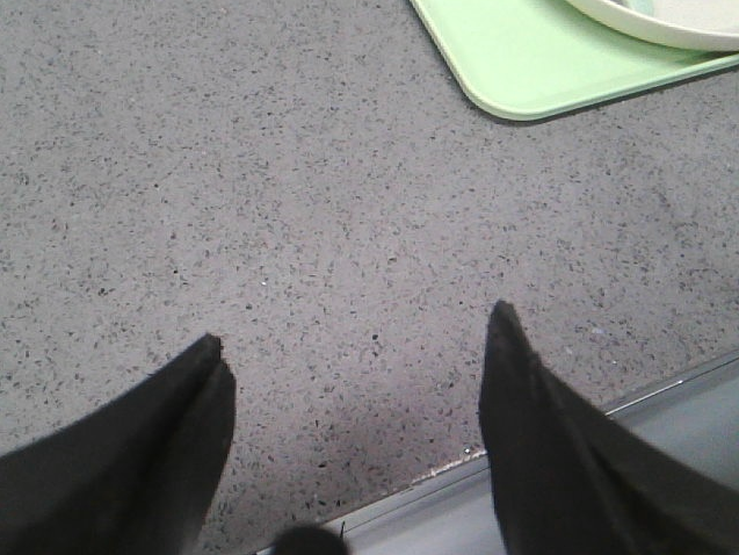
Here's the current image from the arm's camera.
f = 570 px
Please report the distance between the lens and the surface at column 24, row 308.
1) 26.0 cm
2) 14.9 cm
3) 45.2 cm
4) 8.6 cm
1

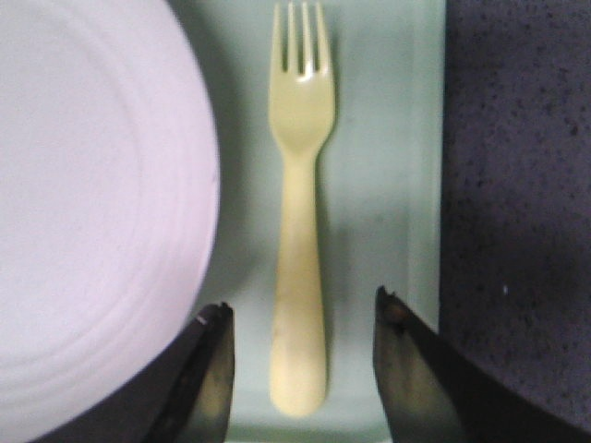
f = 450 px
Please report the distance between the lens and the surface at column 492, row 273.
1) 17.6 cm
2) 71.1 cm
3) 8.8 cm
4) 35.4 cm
1

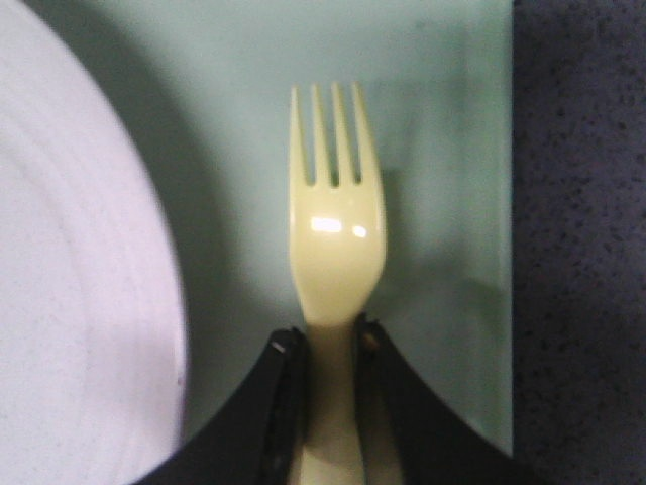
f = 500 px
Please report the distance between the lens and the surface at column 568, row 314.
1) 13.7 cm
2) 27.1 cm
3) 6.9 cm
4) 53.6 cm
1

